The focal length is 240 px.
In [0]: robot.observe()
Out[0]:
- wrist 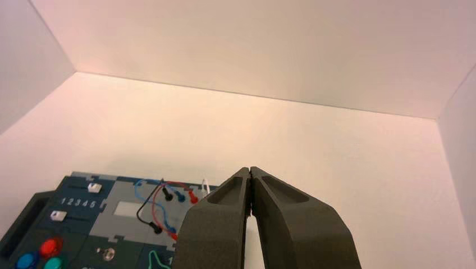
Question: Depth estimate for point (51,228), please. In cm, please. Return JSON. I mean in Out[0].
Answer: {"value_cm": 39.3}

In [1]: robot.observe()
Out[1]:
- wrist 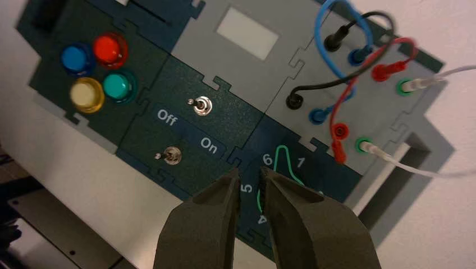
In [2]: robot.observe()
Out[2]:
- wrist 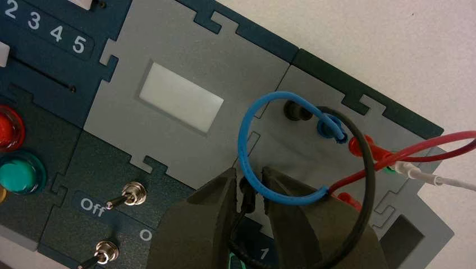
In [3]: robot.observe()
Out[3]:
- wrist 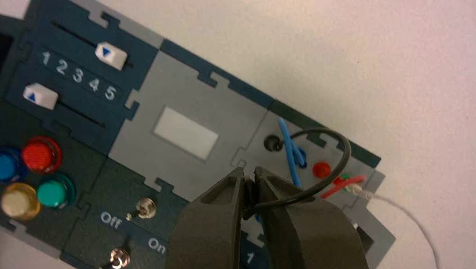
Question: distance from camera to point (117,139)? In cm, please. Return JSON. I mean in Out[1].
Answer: {"value_cm": 22.5}

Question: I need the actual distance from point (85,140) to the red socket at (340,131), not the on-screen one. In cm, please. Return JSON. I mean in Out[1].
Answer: {"value_cm": 32.4}

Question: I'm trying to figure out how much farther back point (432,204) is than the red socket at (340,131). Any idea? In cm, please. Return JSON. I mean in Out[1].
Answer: {"value_cm": 8.3}

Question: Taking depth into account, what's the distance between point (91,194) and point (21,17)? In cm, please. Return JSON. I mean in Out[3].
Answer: {"value_cm": 15.4}

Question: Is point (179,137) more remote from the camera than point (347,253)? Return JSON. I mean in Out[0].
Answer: {"value": true}

